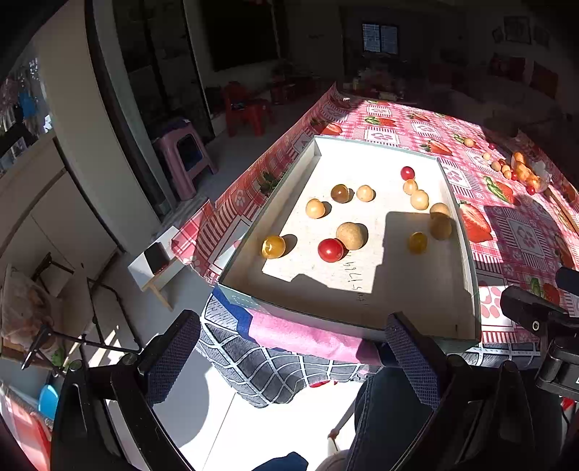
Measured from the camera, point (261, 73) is 96 inches away.
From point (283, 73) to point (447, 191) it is 150 inches.
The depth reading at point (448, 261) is 7 inches.
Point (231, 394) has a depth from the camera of 23 inches.
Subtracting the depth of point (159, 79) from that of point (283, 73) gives 70 inches.
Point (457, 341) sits 5 inches from the camera.
